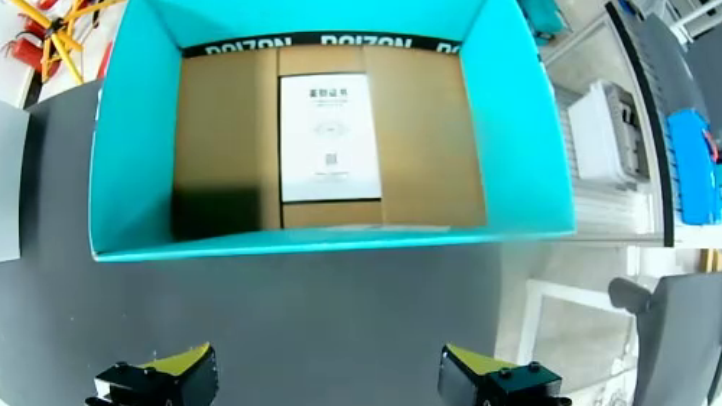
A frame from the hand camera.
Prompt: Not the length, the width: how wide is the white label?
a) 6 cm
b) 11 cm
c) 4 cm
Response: b) 11 cm

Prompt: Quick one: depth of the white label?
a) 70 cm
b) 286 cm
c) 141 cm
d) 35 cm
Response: d) 35 cm

